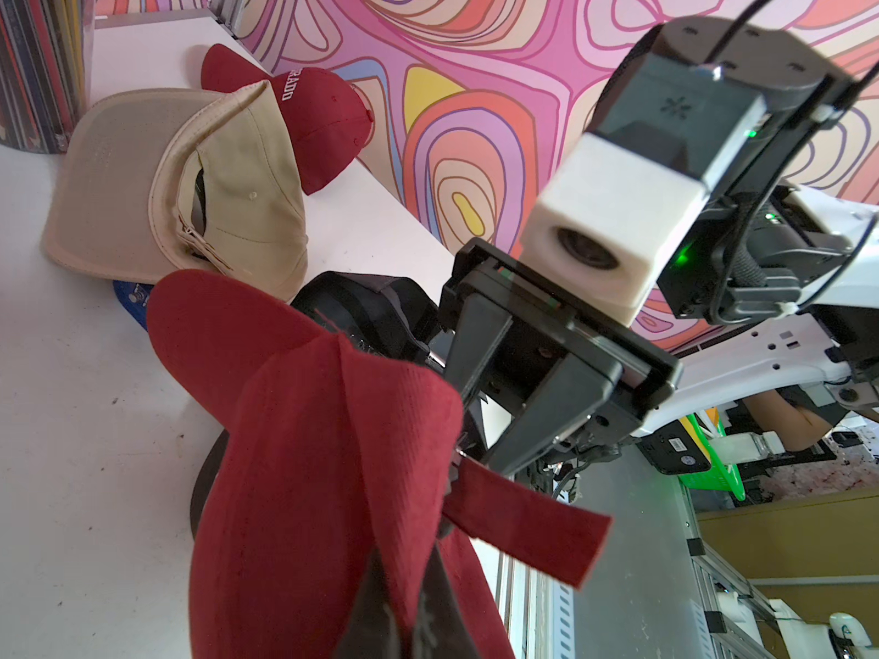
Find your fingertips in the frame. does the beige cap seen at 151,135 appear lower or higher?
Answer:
higher
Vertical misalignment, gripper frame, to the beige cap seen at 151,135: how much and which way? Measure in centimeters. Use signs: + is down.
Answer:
-8
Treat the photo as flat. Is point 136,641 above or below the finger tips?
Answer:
below
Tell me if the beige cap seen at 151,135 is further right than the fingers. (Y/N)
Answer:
N
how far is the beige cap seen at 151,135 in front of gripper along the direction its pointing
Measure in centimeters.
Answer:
30
